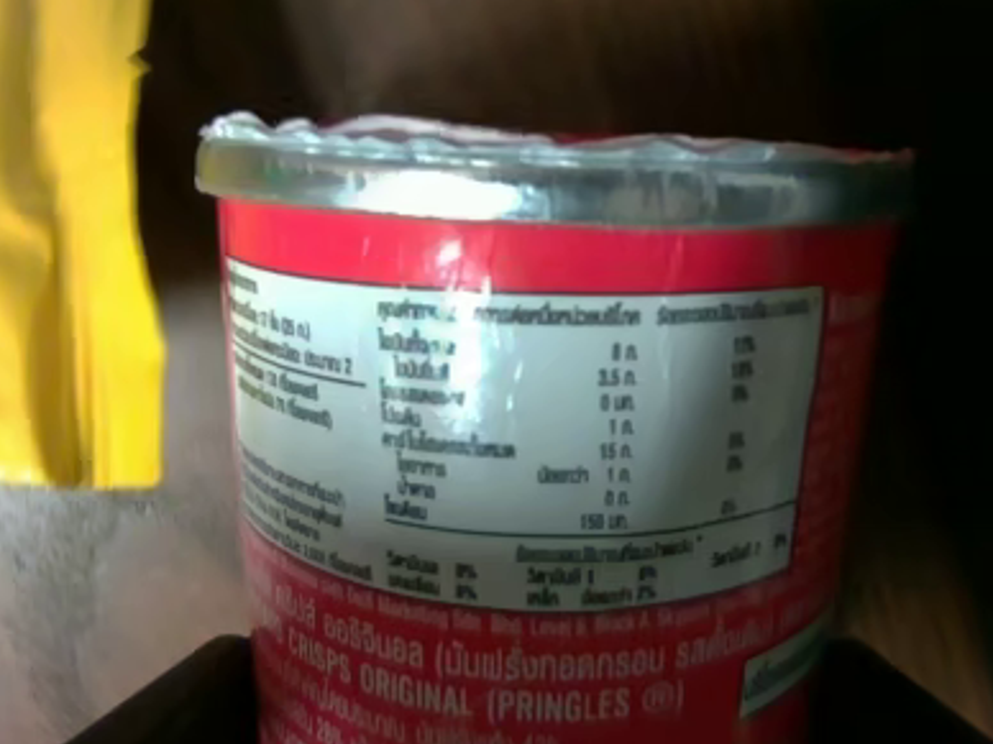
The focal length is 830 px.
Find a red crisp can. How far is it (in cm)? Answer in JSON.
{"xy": [554, 325], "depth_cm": 5.9}
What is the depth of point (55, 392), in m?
0.080
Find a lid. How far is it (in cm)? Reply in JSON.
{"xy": [400, 167], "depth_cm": 5.8}
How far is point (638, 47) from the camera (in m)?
0.115
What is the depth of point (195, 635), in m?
0.132
